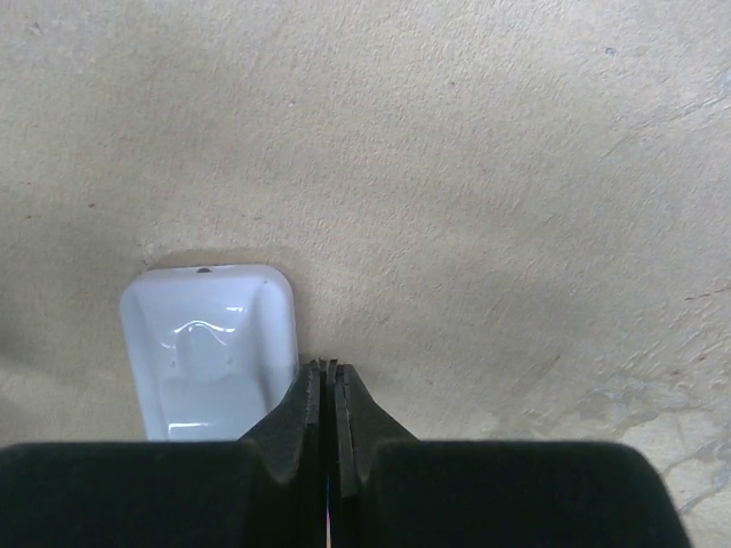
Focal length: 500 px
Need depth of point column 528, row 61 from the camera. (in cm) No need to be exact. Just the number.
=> 14
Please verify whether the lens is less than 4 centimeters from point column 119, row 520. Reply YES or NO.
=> YES.
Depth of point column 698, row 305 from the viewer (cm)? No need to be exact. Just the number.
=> 16
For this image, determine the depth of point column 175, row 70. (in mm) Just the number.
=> 131
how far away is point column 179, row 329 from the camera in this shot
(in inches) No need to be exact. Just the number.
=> 5
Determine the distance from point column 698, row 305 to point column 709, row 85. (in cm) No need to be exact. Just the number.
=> 7
